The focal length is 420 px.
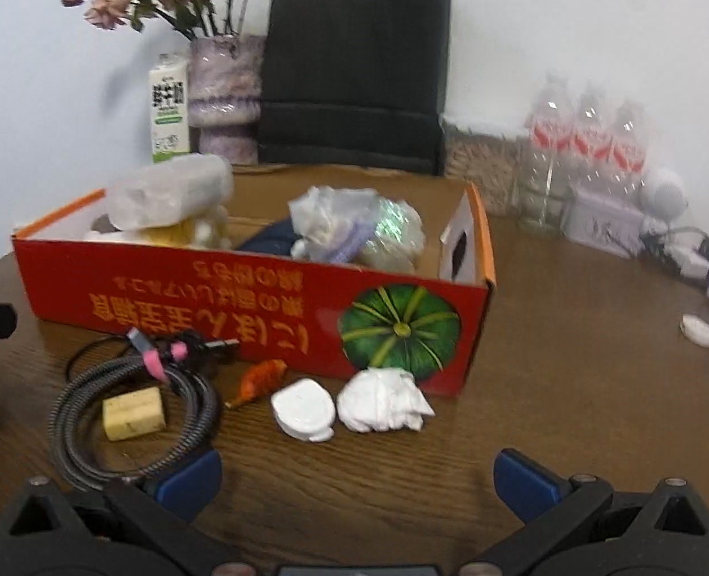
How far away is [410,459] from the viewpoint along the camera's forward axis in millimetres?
182

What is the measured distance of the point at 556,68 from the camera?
524 mm

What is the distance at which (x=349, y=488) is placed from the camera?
0.545ft

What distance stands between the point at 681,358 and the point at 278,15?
2.087 ft

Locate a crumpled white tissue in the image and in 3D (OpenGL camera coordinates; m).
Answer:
(384,402), at (0.014, -0.053, -0.190)

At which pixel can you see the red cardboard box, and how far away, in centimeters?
(245,316), 22.0 centimeters

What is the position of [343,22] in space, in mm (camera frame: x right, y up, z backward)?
(-16, 368, -492)

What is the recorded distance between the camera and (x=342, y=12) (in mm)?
487

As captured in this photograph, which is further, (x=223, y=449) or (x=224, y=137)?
(x=224, y=137)

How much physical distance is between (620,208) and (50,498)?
60.4cm

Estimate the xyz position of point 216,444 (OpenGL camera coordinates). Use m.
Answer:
(-0.066, -0.073, -0.182)

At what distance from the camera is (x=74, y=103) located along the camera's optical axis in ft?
2.55

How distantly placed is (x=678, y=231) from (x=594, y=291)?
13.68 inches

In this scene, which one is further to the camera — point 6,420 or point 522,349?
point 522,349

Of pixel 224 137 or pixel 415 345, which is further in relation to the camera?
pixel 224 137

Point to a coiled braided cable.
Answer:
(203, 407)

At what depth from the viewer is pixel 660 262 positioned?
479 mm

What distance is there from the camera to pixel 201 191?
0.898 feet

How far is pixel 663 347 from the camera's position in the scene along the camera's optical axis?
284 millimetres

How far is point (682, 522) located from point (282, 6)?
2.173ft
